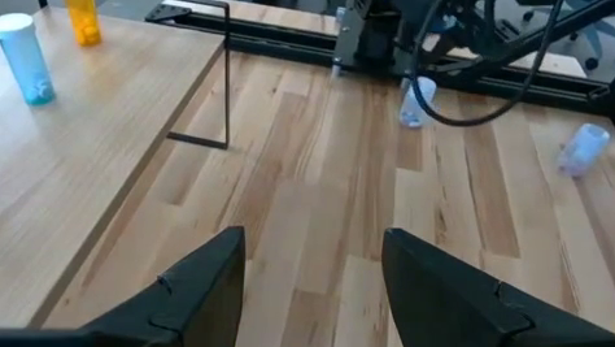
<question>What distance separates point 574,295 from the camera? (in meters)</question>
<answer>Somewhere near 0.419 meters.</answer>
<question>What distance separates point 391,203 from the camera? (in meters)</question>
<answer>Somewhere near 0.479 meters.</answer>
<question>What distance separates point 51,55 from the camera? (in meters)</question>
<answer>Somewhere near 0.358 meters.</answer>
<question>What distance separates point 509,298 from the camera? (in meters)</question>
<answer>Somewhere near 0.071 meters.</answer>
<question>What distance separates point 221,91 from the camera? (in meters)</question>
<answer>Somewhere near 0.597 meters.</answer>
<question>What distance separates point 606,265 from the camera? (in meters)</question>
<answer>Somewhere near 0.450 meters.</answer>
